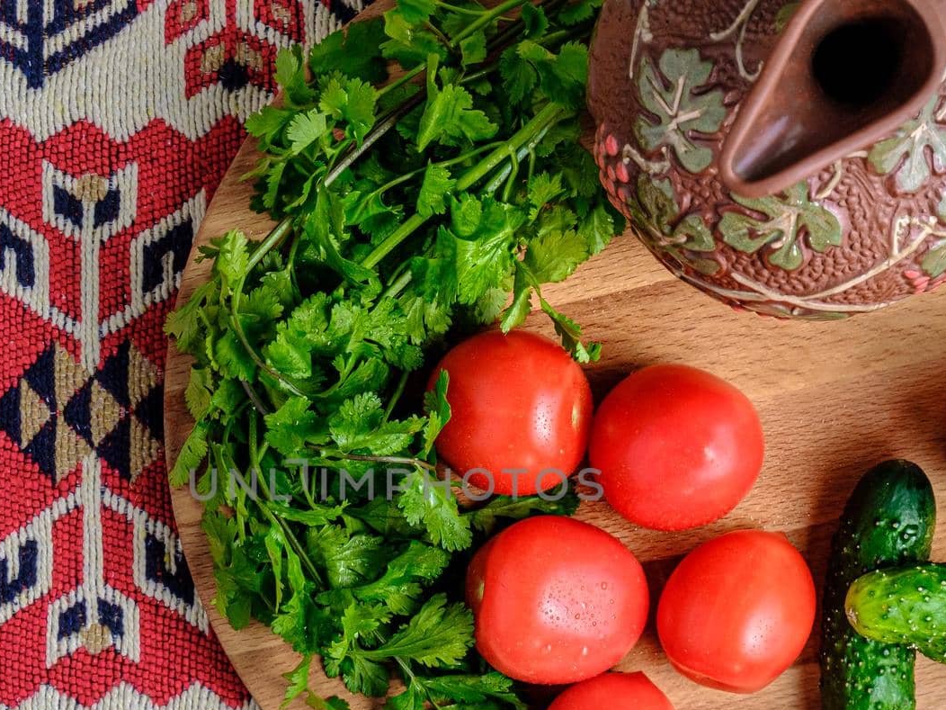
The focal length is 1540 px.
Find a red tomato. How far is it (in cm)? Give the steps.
Location: (556, 600)
Opposite edges: (468, 597), (647, 602)
Size in the image = sqrt((647 - 468)**2 + (602 - 597)**2) = 179 px
Actual size ~ 5.7 cm
Distance = focal length * actual size / size in the image = 1540 * 5.7 / 179 = 49.0 cm
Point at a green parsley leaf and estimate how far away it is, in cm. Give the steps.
Location: (432, 635)
Opposite edges: (370, 655), (472, 618)
Size in the image = sqrt((472 - 370)**2 + (655 - 618)**2) = 109 px
Actual size ~ 3.5 cm
Distance = focal length * actual size / size in the image = 1540 * 3.5 / 109 = 49.4 cm
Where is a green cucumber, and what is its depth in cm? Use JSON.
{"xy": [862, 660], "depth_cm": 49.4}
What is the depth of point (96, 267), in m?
0.568
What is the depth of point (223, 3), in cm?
56.6
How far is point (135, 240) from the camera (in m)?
0.566
